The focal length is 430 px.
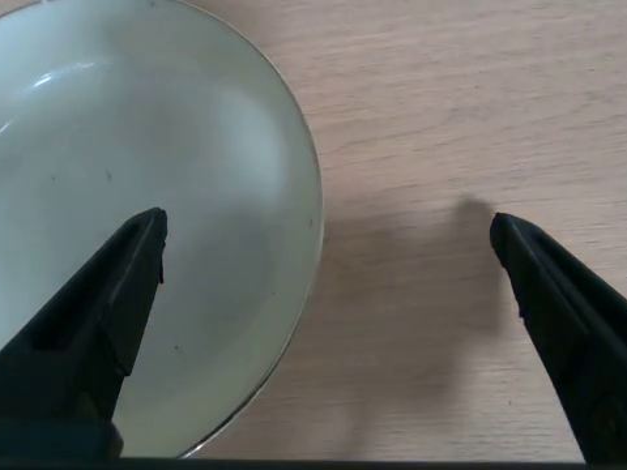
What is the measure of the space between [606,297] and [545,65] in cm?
10.6

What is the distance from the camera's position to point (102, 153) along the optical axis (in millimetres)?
151

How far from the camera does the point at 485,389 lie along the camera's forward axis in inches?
4.96

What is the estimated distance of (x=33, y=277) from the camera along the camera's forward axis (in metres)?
0.148

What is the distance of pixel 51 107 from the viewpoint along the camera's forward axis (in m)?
0.154

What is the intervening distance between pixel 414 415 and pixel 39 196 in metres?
0.148

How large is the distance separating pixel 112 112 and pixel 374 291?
112 millimetres

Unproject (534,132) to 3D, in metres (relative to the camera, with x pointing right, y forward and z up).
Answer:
(0.076, 0.149, 0.035)

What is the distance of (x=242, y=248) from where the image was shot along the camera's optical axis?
0.141m

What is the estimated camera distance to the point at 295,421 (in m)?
0.129

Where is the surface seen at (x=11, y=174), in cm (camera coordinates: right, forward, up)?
(-11.1, 15.2, 2.2)

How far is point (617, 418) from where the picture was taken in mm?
74

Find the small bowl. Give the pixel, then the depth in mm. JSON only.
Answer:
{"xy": [80, 223], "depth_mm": 149}

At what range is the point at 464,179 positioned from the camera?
0.146m

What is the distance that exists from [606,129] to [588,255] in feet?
0.150
